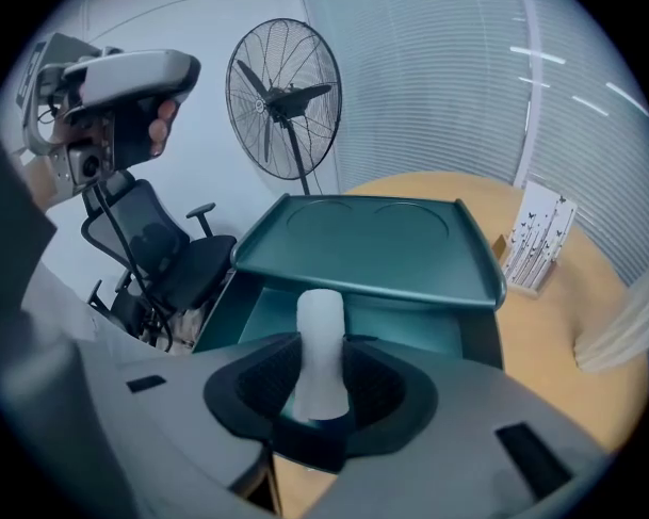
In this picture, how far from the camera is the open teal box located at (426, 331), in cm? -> 13.4 cm
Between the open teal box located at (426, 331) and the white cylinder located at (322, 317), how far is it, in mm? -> 108 mm
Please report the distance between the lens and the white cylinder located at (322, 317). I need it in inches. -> 4.3 in
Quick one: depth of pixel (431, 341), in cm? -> 12.8 cm
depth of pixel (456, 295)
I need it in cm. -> 9.6 cm
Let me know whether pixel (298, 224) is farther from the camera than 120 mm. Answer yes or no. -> yes
